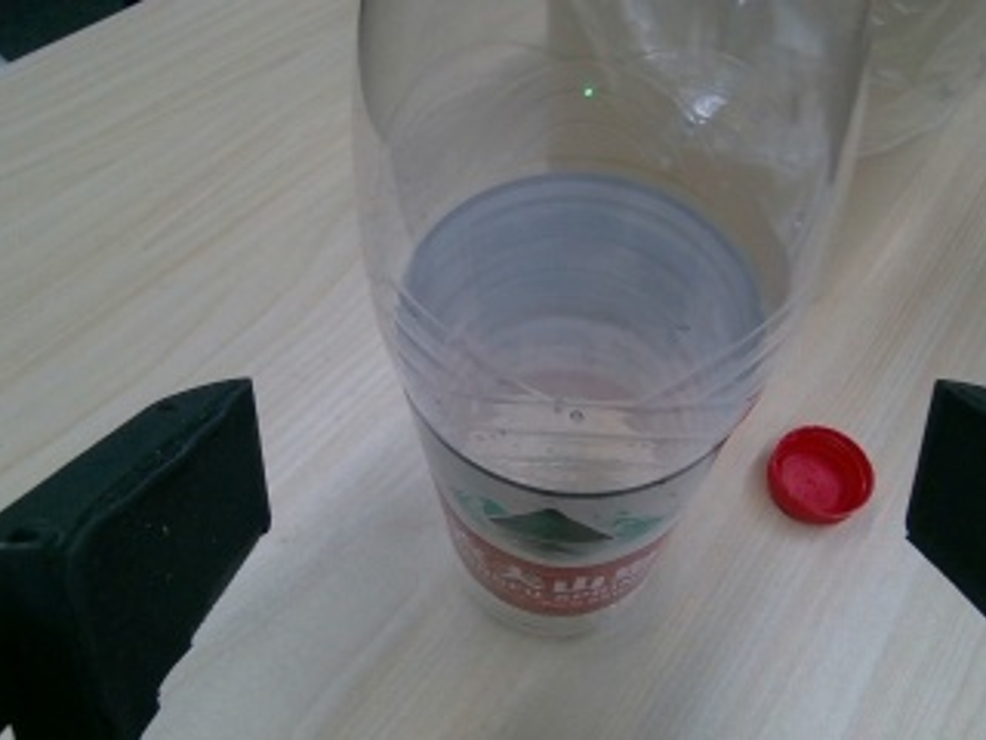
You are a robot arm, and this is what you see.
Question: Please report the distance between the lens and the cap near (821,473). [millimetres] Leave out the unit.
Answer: 232

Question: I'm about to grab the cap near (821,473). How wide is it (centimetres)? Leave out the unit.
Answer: 3.5

